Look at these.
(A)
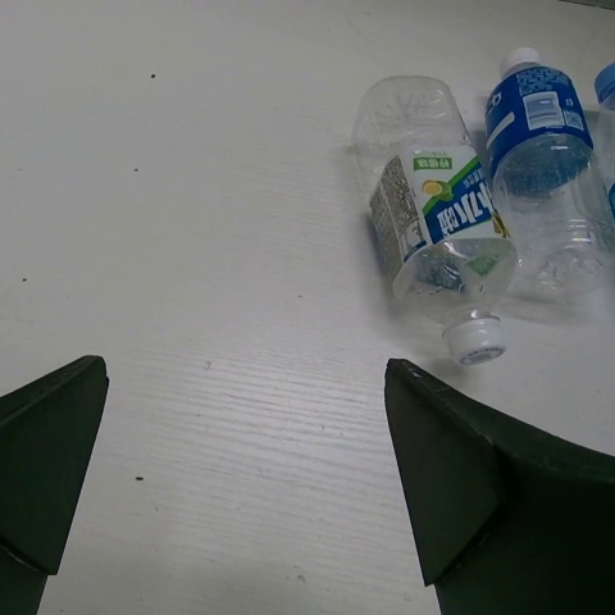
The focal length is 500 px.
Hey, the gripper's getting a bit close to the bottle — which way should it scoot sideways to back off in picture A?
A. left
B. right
A

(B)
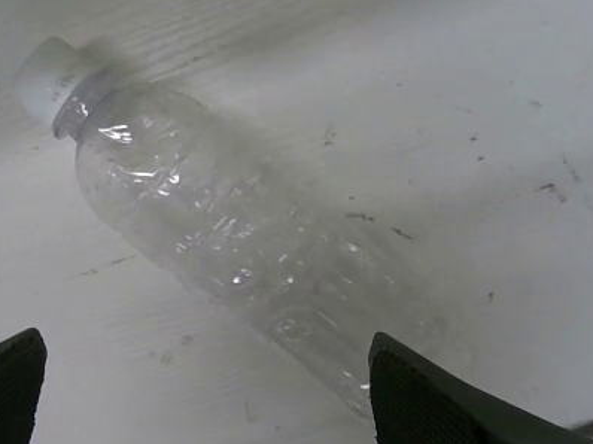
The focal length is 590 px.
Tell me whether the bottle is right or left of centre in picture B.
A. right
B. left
B

